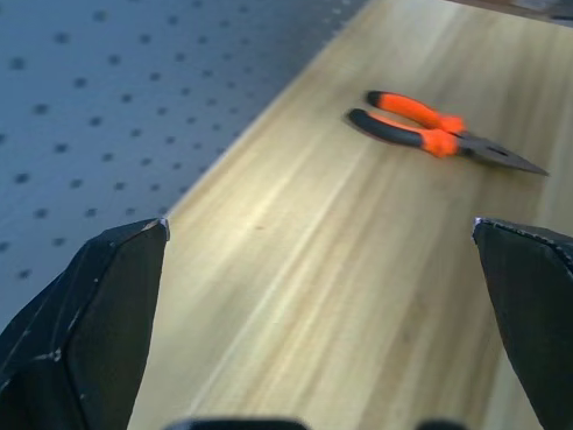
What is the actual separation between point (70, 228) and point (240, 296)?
0.11m

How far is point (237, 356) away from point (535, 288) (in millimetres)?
209

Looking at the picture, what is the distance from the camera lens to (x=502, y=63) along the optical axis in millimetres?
454

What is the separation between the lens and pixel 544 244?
8.2cm

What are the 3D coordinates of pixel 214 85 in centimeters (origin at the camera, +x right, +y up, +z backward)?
(-5.1, 9.1, -32.1)

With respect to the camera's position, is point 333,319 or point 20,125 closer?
point 20,125

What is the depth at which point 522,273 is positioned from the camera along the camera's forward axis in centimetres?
8.8

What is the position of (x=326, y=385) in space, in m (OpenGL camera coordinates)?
(0.022, -0.094, -0.256)

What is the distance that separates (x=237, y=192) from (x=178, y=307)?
0.10 metres

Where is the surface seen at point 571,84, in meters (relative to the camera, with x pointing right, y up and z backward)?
(0.271, 0.124, -0.431)

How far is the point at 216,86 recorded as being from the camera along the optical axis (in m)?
0.32

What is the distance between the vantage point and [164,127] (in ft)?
0.95

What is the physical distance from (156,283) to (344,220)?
0.24 metres

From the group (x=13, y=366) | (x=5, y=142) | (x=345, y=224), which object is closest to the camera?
(x=13, y=366)

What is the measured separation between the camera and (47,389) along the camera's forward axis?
61 mm

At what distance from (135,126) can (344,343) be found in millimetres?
176

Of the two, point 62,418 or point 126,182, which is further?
point 126,182

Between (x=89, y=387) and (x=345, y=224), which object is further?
(x=345, y=224)

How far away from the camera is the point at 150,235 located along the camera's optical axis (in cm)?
9.6

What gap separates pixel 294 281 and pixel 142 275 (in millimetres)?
212

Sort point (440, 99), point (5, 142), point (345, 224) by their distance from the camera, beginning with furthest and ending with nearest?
point (440, 99)
point (345, 224)
point (5, 142)

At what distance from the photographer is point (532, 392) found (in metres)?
0.08

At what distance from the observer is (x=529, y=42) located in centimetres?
48.0
